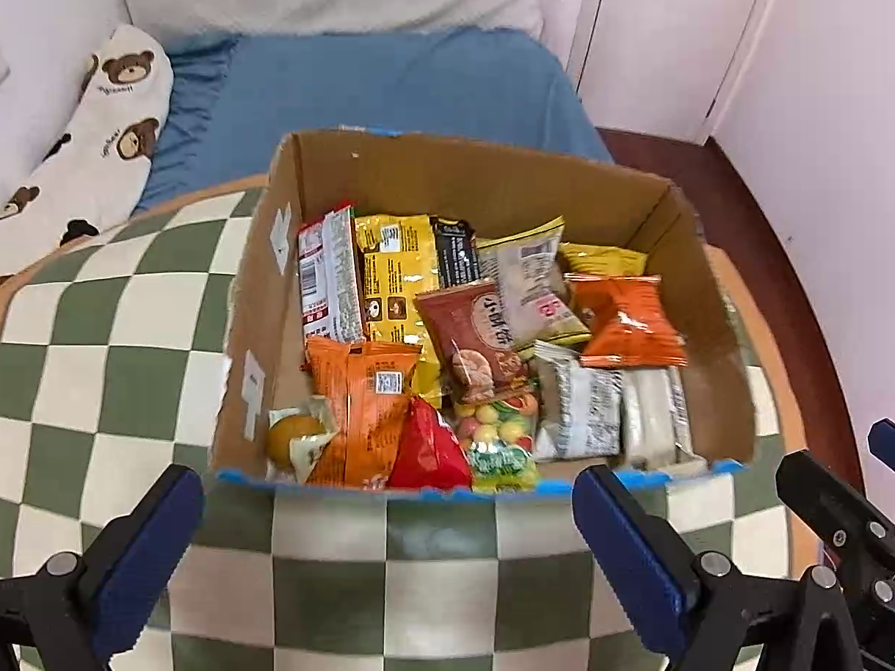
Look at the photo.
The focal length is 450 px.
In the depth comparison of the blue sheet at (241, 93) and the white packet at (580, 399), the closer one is the white packet.
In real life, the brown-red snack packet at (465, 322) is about eighty-six millimetres long.
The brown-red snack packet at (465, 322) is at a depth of three hundred twenty-one millimetres.
